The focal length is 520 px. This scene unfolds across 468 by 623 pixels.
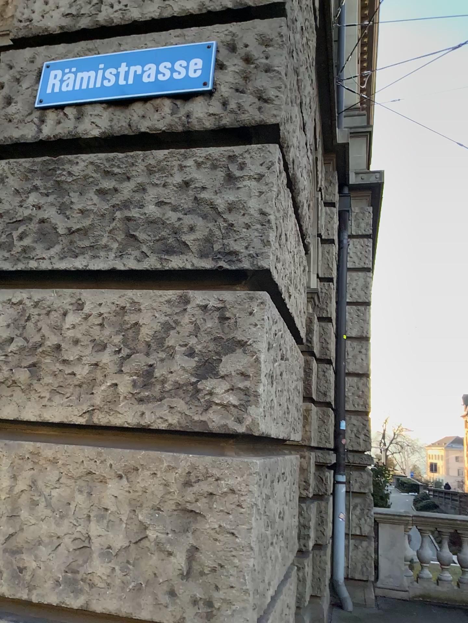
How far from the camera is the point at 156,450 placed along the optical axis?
154 cm

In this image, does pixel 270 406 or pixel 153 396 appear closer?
pixel 153 396

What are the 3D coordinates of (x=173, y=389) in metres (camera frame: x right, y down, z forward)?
(-0.18, 0.26, 1.57)

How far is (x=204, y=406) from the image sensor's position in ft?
5.03

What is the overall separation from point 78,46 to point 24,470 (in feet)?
5.29

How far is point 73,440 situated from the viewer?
1.65 meters

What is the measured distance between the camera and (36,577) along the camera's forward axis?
59.9 inches

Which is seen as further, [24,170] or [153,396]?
[24,170]

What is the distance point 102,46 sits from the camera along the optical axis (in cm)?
202

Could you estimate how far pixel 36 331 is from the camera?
1736 mm

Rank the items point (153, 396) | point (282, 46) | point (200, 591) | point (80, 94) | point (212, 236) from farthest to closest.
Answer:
point (80, 94)
point (282, 46)
point (212, 236)
point (153, 396)
point (200, 591)

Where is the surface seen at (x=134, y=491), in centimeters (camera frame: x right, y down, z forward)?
(-29, 55, 152)

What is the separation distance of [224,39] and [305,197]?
2.19ft

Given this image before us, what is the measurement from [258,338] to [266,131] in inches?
27.6

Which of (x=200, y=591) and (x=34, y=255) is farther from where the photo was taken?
(x=34, y=255)

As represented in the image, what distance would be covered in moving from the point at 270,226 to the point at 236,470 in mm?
767

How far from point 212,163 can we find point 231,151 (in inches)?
3.0

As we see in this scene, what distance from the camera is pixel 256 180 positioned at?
1705 mm

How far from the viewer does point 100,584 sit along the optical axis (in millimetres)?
1470

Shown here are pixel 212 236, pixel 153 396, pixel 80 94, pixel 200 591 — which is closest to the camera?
pixel 200 591

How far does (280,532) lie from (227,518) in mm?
585

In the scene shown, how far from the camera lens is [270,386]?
1.74 meters

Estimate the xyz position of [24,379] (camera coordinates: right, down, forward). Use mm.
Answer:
(-686, 246, 1702)
